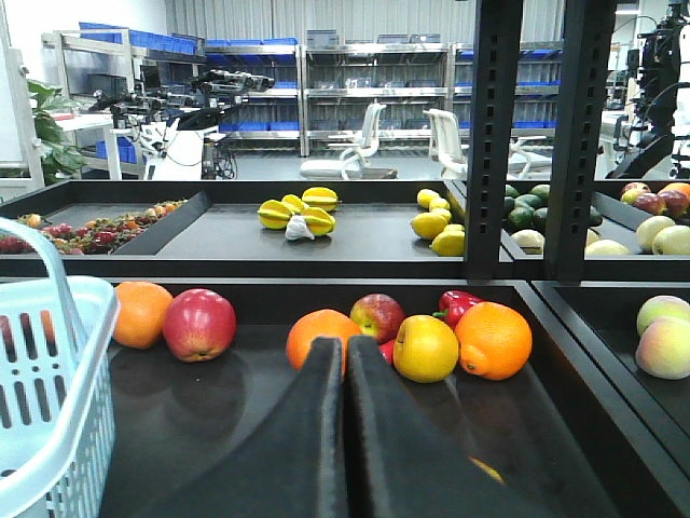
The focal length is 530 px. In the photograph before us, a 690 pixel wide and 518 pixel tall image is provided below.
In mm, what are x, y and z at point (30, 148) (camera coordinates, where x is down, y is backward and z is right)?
(-263, -1479, -895)

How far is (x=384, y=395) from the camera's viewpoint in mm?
90

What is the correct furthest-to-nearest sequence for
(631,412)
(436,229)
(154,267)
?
(436,229) > (154,267) > (631,412)

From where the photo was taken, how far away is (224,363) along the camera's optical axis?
0.727m

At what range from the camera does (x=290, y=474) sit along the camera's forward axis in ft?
0.218

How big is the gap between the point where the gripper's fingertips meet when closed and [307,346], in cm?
52.3

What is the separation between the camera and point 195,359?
0.716 meters

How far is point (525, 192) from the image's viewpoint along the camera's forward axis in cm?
153.2

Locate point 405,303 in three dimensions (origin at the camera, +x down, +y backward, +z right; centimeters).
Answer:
(9.4, -82.1, 8.2)

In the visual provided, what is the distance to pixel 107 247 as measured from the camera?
1.189m

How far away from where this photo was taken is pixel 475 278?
0.843 m

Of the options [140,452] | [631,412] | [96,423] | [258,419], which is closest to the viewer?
[96,423]

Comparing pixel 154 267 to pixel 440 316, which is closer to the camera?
pixel 440 316

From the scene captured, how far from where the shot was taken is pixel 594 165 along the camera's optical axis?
77.5 centimetres

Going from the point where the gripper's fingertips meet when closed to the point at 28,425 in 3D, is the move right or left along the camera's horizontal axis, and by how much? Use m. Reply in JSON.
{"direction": "left", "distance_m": 0.311}

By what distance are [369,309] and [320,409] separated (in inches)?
25.91

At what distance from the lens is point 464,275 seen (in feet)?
2.821

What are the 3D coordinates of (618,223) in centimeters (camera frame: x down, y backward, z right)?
(-5.0, -140.6, 69.1)

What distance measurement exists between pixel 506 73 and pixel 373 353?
2.388 feet

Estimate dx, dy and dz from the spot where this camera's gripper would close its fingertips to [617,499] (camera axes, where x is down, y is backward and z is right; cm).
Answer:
(19.5, -35.2, 23.1)

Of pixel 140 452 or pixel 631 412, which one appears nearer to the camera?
pixel 631 412

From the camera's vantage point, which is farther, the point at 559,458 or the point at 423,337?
the point at 423,337

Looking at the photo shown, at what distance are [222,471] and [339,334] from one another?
1.900 feet

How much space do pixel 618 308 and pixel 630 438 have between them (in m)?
0.382

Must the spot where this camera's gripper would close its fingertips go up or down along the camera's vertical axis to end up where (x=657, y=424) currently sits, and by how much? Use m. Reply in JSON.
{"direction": "down", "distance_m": 0.131}

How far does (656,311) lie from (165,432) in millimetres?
653

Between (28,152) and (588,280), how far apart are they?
144.9cm
